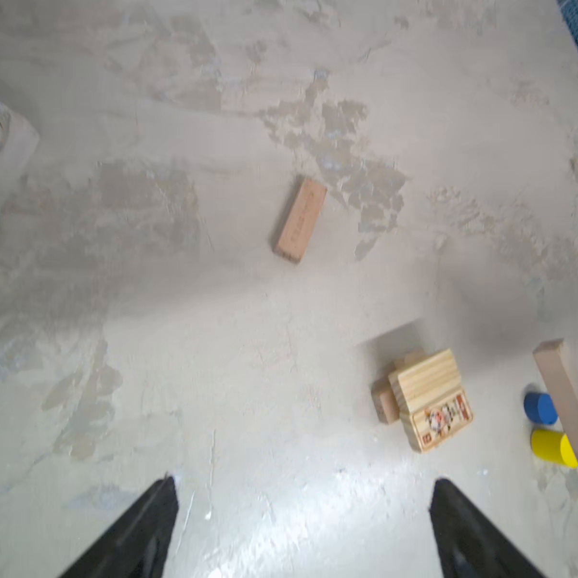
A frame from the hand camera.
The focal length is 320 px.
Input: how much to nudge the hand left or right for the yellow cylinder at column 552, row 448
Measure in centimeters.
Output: Right: 24.9 cm
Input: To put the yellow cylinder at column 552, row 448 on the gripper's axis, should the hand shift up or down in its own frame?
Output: Down
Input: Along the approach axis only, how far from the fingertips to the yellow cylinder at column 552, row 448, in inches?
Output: 6.0 in
